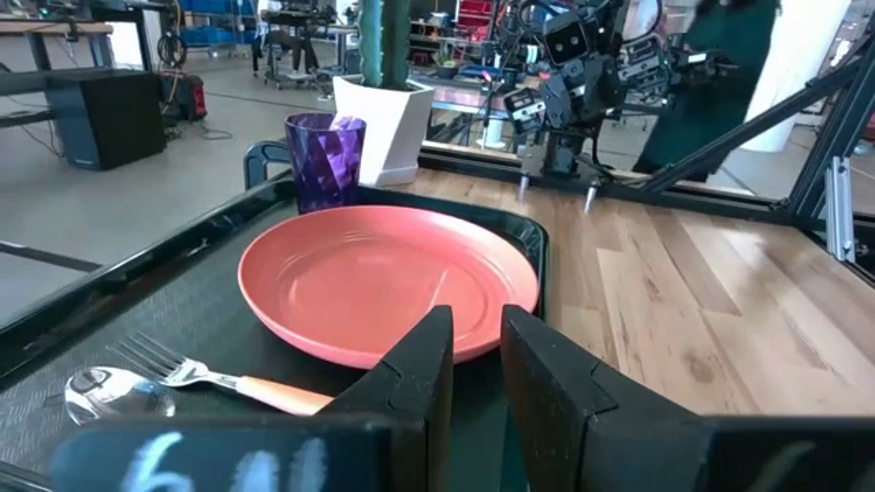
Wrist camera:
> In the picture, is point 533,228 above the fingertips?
yes
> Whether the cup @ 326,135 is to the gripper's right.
no
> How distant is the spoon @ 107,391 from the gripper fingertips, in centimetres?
~24.7 centimetres
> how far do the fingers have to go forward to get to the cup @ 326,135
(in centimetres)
~37.8 centimetres
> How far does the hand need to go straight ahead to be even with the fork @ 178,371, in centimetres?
~14.5 centimetres
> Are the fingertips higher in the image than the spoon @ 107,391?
yes
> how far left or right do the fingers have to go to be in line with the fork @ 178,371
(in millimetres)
left: 182 millimetres
